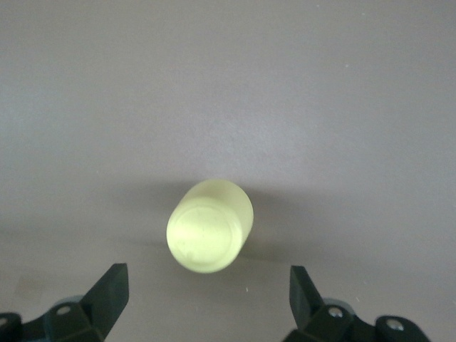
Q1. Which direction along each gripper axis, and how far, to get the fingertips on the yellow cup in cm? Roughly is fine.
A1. 0 cm left, 2 cm up, 4 cm forward.

